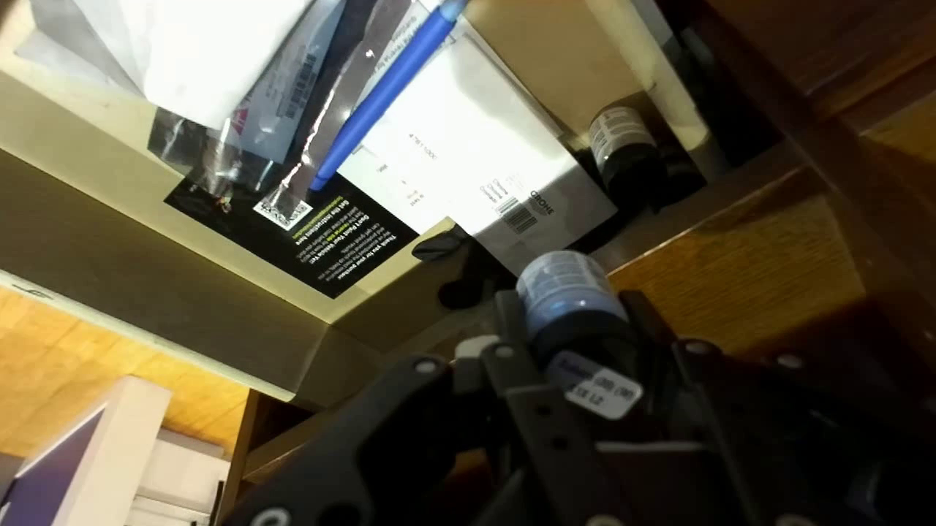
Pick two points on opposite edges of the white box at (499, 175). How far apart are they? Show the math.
True span ≈ 14.2 cm
Edge pixels: (399, 94), (579, 240)
Span in the image = sqrt((579 - 399)^2 + (240 - 94)^2) = 232 px
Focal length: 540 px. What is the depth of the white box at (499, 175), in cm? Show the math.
Depth = focal length * true span / span in the image = 540 * 14.2 / 232 = 33.1 cm
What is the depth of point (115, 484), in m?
2.083
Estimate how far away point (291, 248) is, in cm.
35.5
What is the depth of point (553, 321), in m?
0.144
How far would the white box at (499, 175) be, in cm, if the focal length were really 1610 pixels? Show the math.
Depth = focal length * true span / span in the image = 1610 * 14.2 / 232 = 98.5 cm
